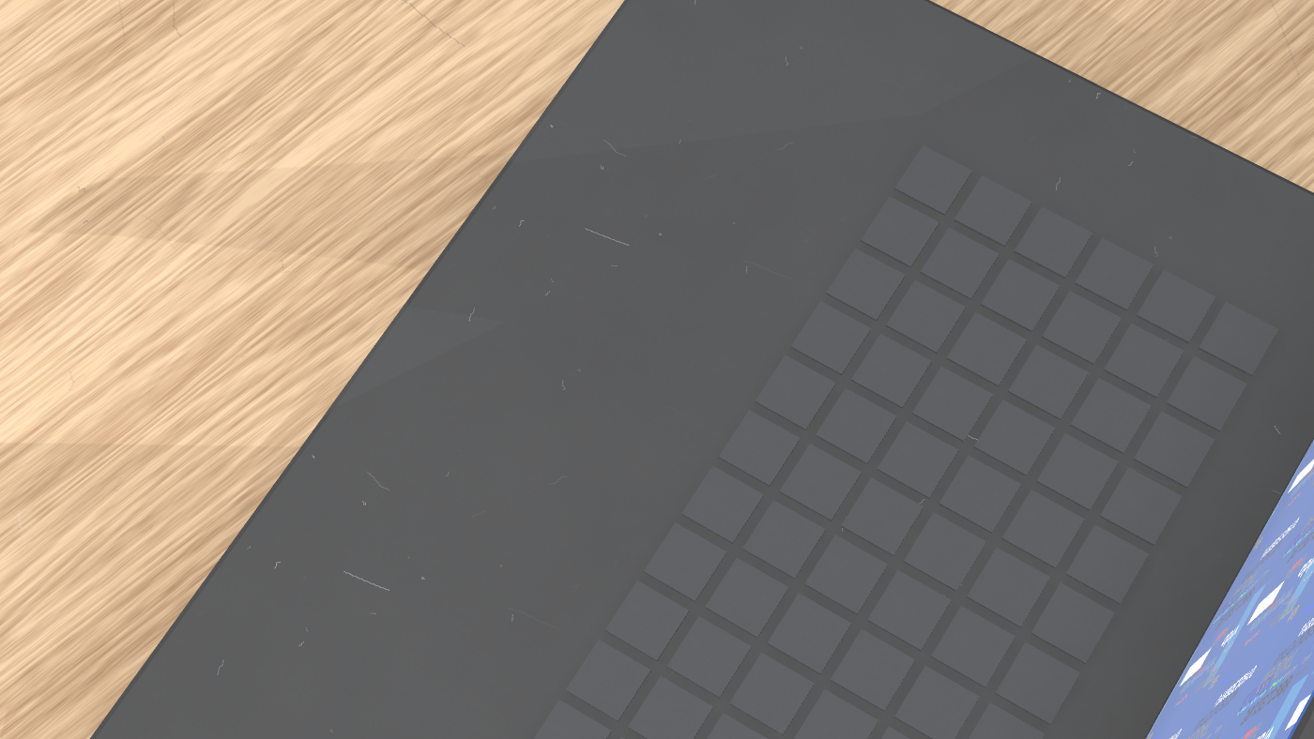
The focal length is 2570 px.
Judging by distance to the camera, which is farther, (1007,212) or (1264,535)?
(1007,212)

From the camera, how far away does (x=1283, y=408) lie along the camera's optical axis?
69.1cm

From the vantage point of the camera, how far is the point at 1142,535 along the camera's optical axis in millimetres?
677

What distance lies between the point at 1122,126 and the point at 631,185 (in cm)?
14.0

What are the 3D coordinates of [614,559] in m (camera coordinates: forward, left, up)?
(0.680, 0.011, -0.050)

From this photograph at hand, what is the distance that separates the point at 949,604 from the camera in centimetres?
67.2

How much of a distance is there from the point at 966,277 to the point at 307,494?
190 mm

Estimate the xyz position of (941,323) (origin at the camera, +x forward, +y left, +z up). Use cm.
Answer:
(70.4, -7.8, 1.3)

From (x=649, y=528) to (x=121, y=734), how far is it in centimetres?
14.7

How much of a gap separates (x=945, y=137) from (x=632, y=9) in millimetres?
99

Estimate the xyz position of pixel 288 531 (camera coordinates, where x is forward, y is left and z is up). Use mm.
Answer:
(686, 98, -43)

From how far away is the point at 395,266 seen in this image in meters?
0.730

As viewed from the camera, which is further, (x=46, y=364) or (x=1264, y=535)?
(x=46, y=364)

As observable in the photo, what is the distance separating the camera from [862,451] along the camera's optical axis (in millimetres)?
689

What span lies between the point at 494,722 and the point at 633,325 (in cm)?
11.8

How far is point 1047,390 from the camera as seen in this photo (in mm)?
695

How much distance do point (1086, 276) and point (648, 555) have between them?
5.70 inches

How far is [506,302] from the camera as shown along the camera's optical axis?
71.1 cm

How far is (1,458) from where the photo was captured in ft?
2.329

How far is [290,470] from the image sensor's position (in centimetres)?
69.3
